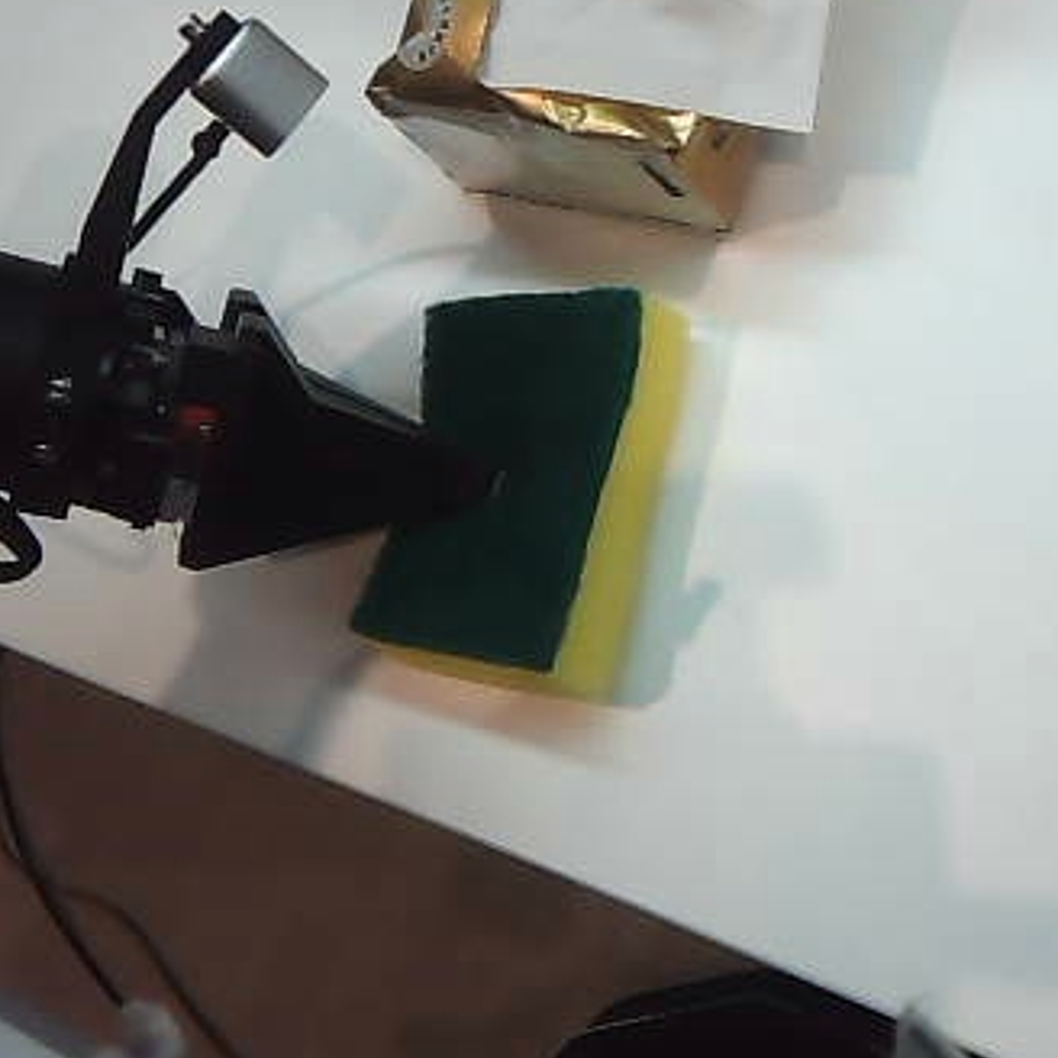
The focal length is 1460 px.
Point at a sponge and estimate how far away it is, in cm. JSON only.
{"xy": [559, 388], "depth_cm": 38.3}
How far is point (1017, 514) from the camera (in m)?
0.349
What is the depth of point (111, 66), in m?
0.543
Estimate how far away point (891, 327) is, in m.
0.376
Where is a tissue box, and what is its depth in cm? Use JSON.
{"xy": [569, 149], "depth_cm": 38.4}
